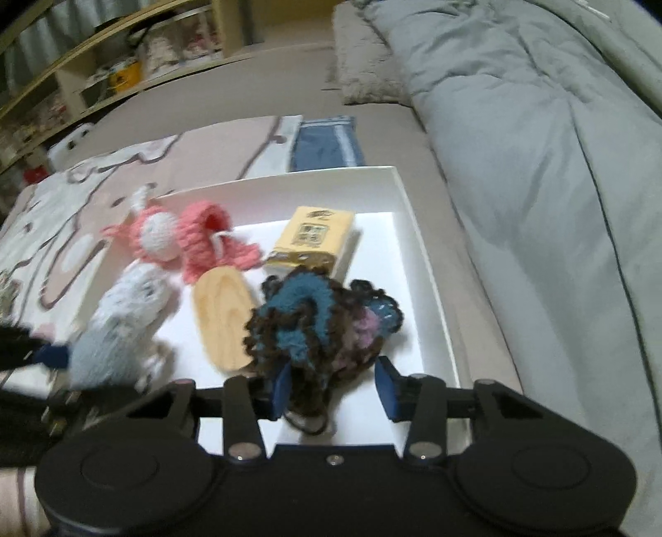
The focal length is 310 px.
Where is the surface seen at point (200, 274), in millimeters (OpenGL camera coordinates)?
(-117, 10, -241)

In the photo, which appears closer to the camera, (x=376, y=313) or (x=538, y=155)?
(x=376, y=313)

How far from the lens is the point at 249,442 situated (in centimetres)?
5.8

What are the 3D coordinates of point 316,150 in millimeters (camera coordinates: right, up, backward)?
(-27, 163, -345)

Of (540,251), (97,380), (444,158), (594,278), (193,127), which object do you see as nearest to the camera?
(97,380)

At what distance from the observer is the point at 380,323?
17.0 cm

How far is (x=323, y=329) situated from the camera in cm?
13.7

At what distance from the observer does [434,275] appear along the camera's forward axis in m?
0.26

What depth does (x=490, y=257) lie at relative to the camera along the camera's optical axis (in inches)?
9.55

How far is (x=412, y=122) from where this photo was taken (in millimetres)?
447

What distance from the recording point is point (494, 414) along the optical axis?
67 mm

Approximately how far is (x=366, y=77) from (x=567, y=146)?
410mm

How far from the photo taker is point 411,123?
0.44 m

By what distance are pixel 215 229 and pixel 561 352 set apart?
280mm

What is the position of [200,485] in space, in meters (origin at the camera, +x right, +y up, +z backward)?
(-0.024, -0.035, -0.042)

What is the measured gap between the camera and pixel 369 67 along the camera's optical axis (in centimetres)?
46.4

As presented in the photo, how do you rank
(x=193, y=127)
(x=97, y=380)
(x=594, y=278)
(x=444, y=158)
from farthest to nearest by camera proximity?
1. (x=193, y=127)
2. (x=444, y=158)
3. (x=594, y=278)
4. (x=97, y=380)

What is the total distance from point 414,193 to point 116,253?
1.042 feet

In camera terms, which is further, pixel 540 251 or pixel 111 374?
pixel 540 251

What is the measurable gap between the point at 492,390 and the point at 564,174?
0.21 meters

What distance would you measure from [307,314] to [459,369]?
0.419ft

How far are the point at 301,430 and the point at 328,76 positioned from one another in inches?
27.40

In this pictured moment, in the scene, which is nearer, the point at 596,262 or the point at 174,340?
the point at 596,262
